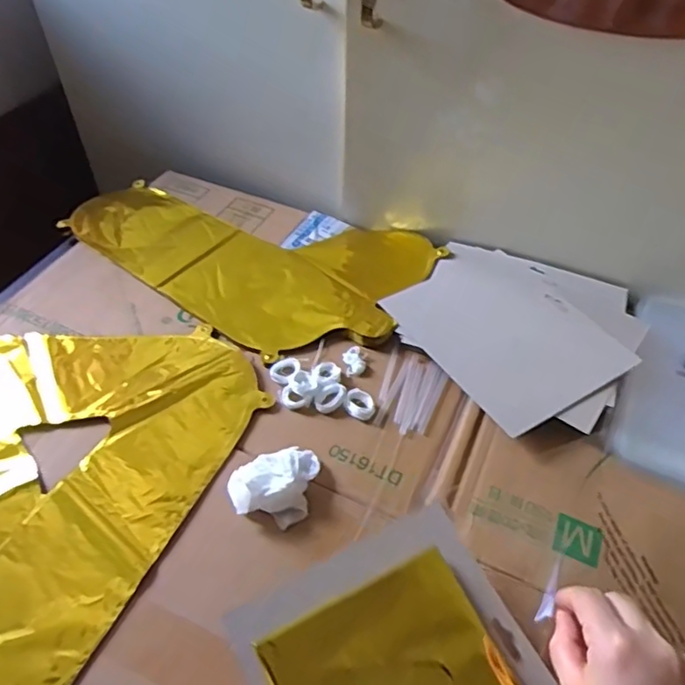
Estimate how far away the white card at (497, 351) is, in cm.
56.8
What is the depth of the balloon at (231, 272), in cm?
65.9
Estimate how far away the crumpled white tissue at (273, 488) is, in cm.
46.1
